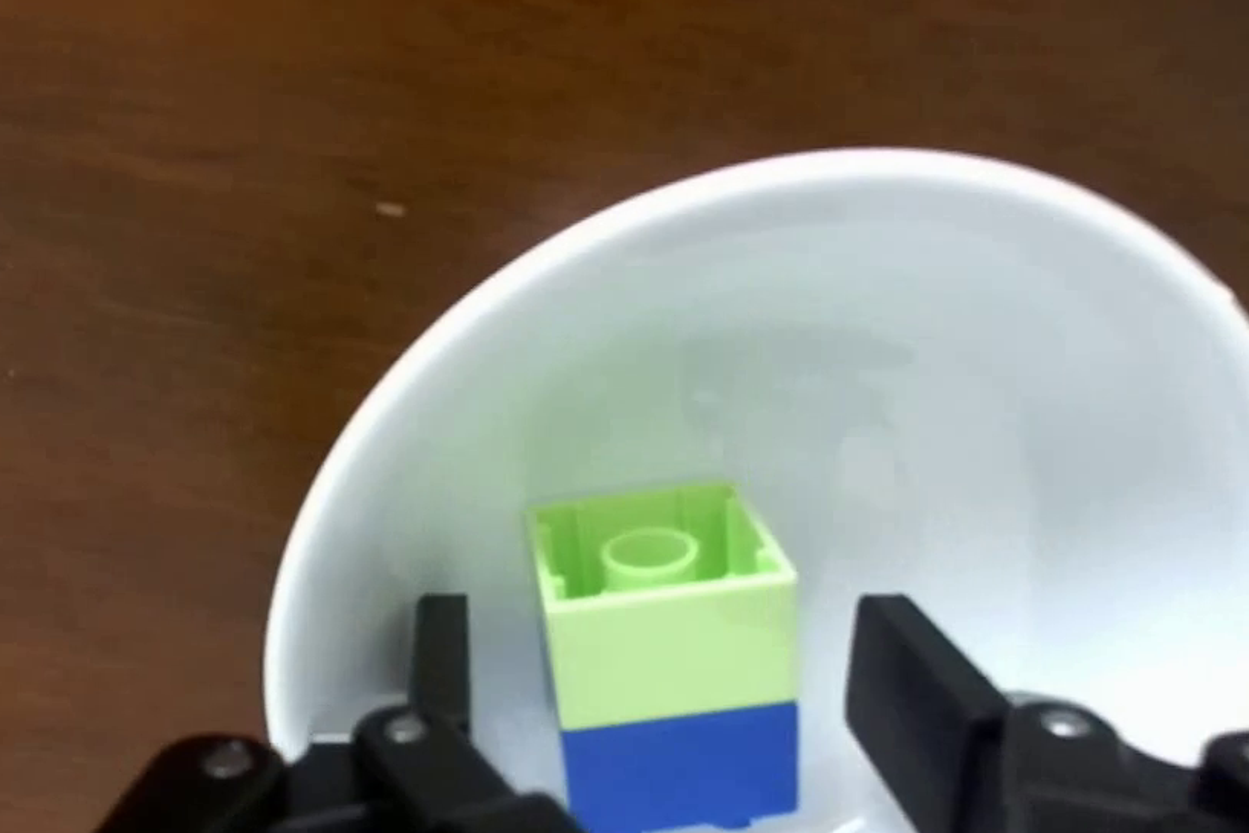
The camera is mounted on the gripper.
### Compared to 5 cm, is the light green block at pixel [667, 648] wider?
No.

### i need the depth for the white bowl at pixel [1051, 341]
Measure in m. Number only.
0.142

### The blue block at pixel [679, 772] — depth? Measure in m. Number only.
0.147

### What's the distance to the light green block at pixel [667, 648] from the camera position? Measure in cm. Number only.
14.1

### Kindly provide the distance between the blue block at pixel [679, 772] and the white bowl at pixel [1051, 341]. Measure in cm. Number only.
7.2

